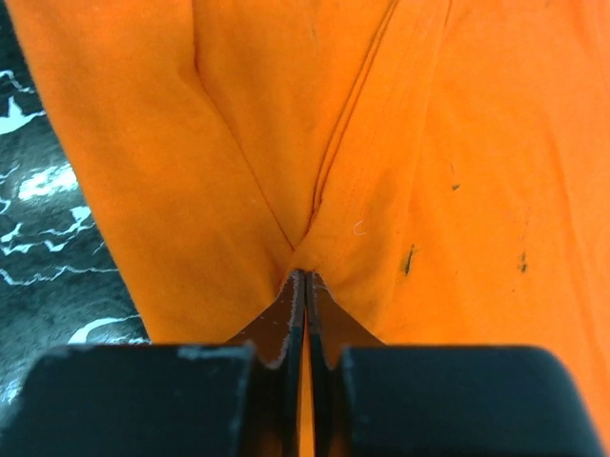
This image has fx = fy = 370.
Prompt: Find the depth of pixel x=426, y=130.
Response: That's 7.0 in.

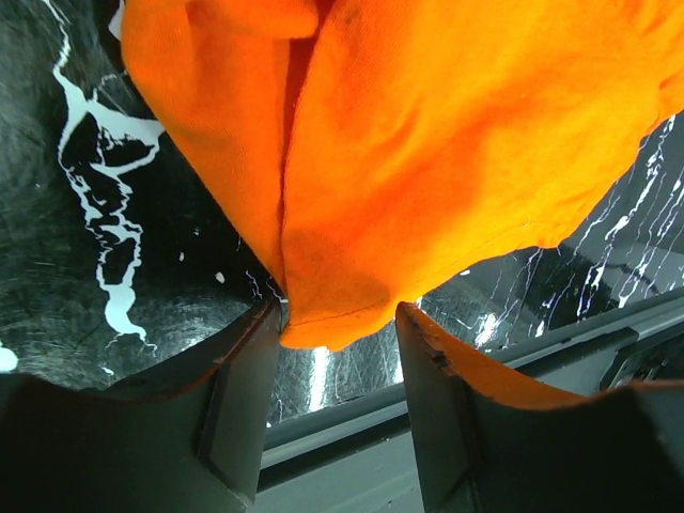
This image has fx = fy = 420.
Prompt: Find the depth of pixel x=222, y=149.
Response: That's 4.3 in.

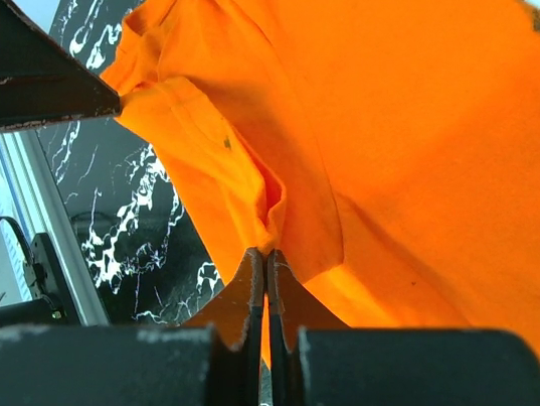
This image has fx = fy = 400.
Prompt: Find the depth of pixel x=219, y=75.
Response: That's 9.3 in.

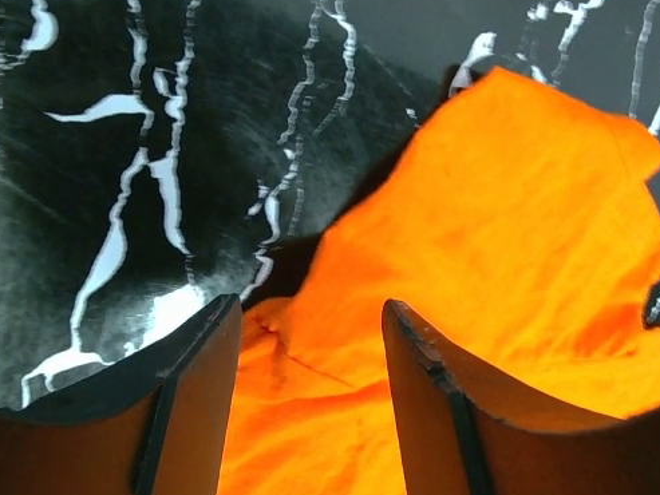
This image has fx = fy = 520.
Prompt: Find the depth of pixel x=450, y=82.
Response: That's 7.0 in.

